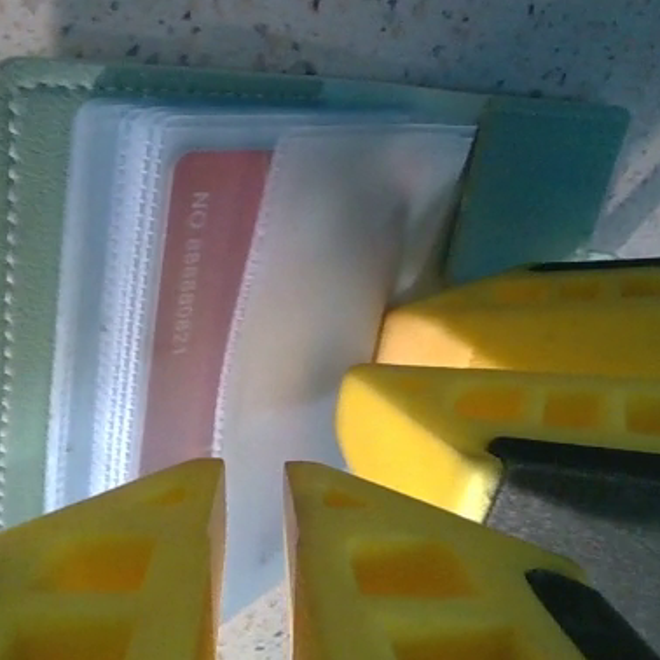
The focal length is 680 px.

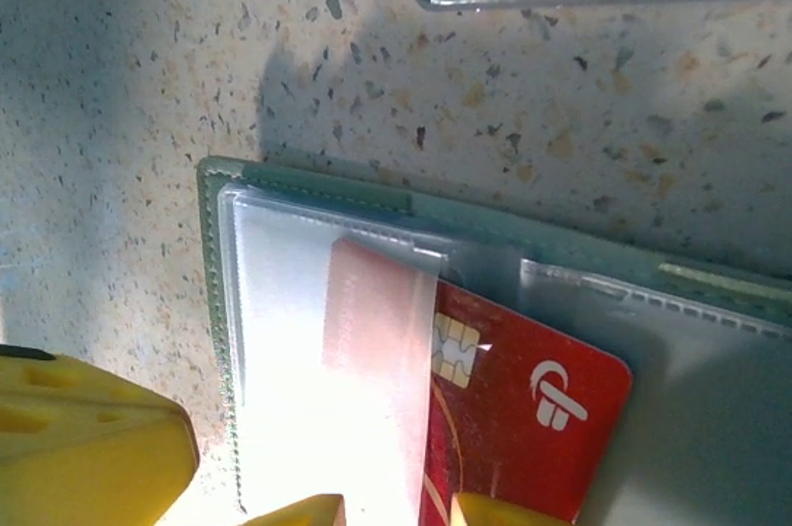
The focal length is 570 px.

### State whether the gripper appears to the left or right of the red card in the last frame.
left

